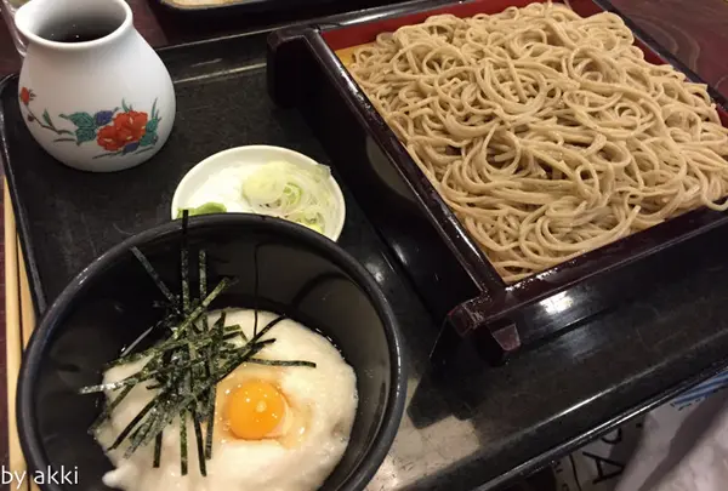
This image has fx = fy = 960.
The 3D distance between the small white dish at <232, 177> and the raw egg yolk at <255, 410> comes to 16.7 cm.
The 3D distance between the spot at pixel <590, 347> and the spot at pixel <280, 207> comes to 17.0 cm.
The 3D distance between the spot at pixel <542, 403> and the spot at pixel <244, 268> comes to 15.5 cm.
